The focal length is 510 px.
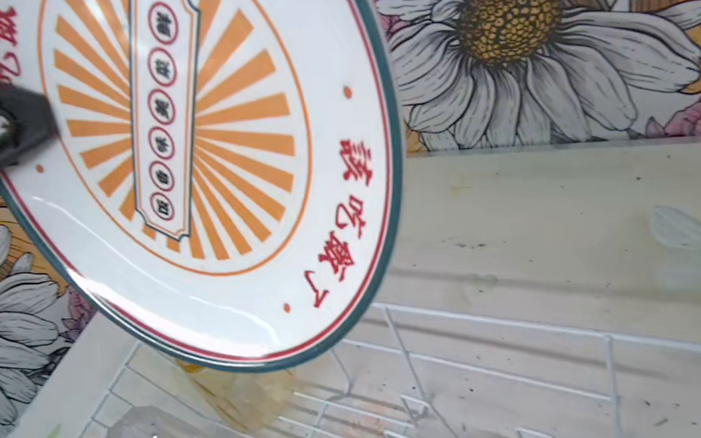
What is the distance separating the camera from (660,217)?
0.44 meters

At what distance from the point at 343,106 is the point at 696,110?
0.47 metres

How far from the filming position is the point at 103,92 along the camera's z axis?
186 millimetres

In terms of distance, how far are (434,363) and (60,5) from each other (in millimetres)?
367

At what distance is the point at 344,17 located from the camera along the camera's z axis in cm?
13.8

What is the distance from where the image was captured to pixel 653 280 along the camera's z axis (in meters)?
0.40

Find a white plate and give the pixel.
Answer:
(191,110)

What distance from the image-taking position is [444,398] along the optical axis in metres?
0.41

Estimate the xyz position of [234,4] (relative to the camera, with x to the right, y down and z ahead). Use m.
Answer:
(-0.033, -0.056, 0.152)

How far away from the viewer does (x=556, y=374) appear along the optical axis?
386mm

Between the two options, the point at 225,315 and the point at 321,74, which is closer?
the point at 321,74

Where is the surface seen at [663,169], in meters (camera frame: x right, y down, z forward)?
(0.279, -0.037, 0.471)

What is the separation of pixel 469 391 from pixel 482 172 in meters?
0.25

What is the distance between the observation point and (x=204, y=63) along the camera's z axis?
0.17m

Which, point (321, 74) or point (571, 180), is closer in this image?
point (321, 74)

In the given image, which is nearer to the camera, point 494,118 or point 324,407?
point 324,407

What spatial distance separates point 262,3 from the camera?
0.15 meters

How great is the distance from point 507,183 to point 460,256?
96 mm
